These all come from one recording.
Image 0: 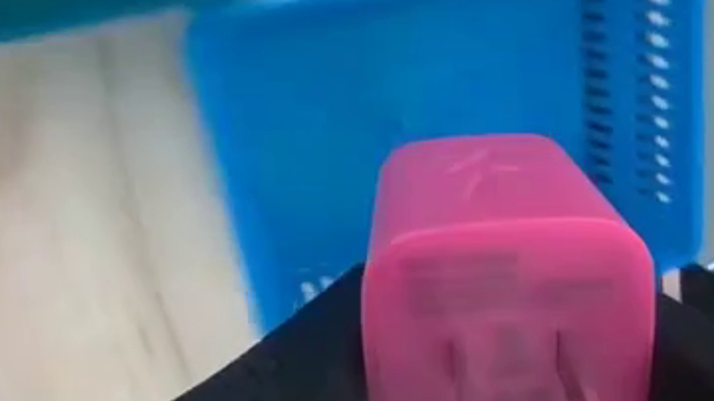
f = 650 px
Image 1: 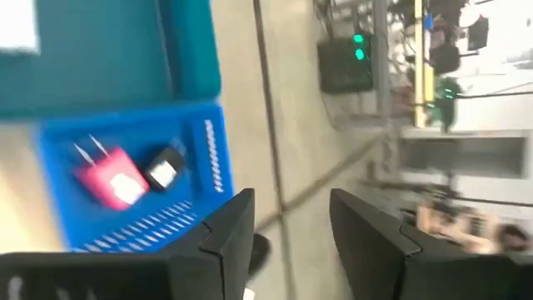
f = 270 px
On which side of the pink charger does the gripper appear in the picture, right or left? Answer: right
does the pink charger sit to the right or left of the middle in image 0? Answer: right
